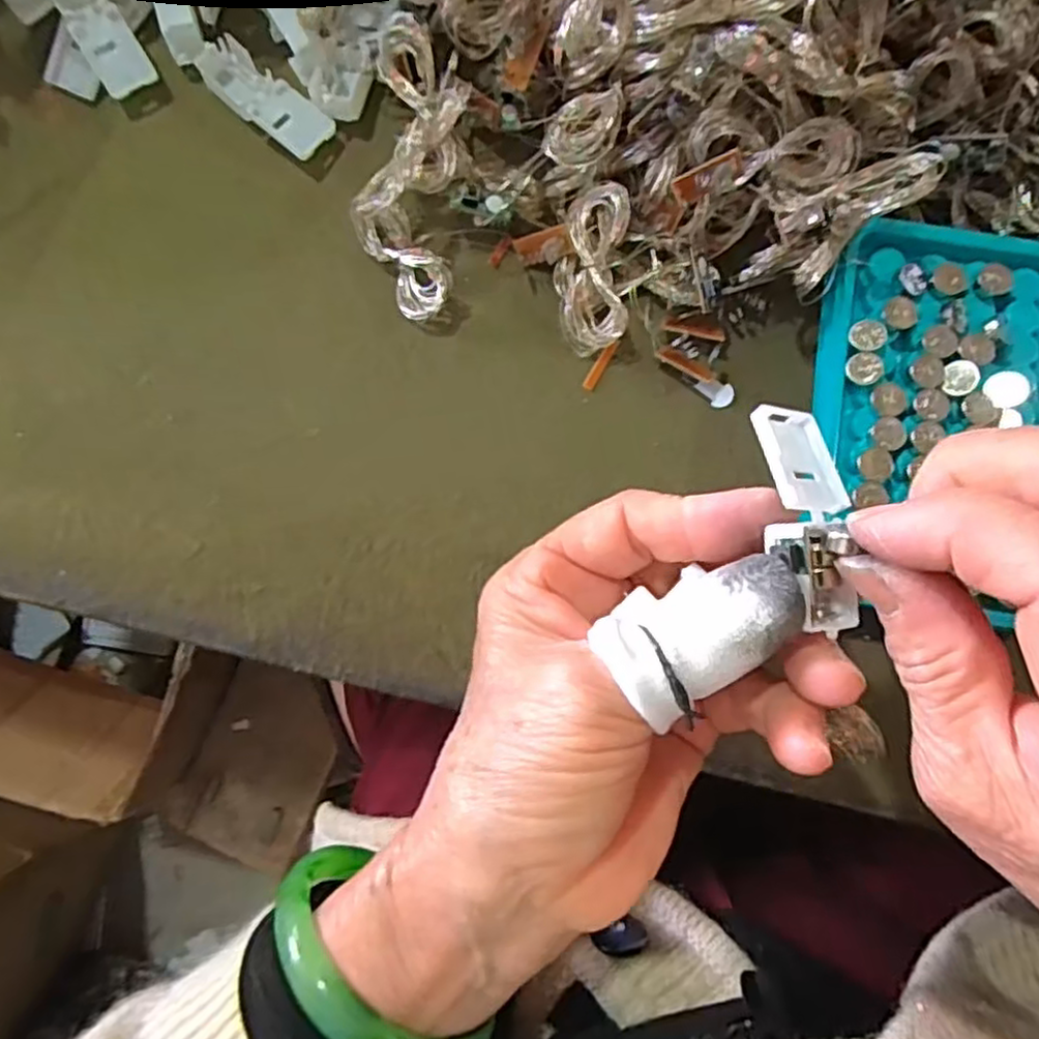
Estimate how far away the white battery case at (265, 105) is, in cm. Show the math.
Edge pixels: (202, 49), (321, 146)
True size ≈ 5.8 cm
Apparent size = √((321 − 202)² + (146 − 49)²) = 154 px
Focal length ≈ 720 px
Depth = focal length × true size / apparent size = 720 × 5.8 / 154 = 27.1 cm
